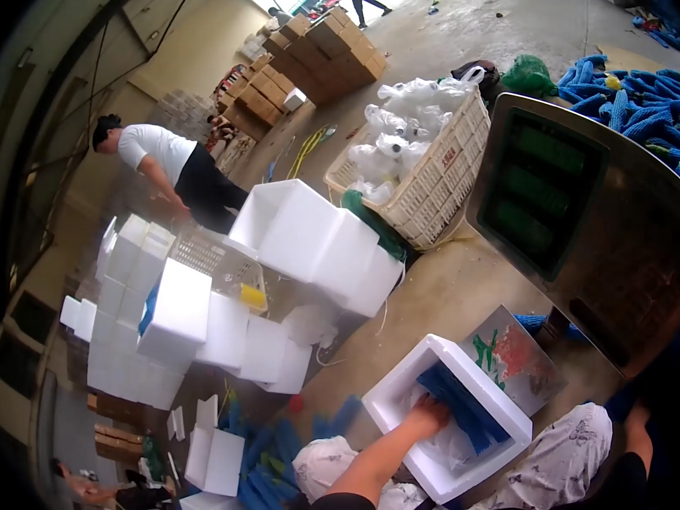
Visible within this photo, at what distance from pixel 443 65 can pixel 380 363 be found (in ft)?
5.769

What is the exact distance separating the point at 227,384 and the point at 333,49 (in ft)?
7.691

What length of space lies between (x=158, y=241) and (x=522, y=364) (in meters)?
1.963

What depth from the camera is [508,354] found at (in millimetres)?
505

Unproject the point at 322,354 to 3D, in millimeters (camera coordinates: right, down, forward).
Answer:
(-71, 393, 983)

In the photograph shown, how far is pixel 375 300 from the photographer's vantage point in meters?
0.869

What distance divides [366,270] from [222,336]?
512 mm

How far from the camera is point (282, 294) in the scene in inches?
58.12

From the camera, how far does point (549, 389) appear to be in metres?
0.390

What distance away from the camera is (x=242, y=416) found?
3.486 feet

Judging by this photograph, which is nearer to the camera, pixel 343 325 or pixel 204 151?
pixel 343 325

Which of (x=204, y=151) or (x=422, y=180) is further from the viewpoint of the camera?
(x=204, y=151)

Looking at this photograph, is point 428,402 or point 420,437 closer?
point 420,437

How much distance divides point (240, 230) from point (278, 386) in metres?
0.593

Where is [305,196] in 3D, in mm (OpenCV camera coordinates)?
(-86, -147, 641)

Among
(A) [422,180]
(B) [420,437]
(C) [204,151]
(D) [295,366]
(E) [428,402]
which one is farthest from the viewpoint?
(C) [204,151]

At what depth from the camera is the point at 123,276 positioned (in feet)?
4.115

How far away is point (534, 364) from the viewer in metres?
0.448

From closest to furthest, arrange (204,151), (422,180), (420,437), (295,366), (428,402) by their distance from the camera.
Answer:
1. (420,437)
2. (428,402)
3. (422,180)
4. (295,366)
5. (204,151)

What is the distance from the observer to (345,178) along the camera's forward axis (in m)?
1.018

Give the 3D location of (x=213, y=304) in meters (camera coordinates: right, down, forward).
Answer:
(-0.402, 0.159, 0.754)

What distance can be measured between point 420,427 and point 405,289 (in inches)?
19.52

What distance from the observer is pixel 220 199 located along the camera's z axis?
1311 mm
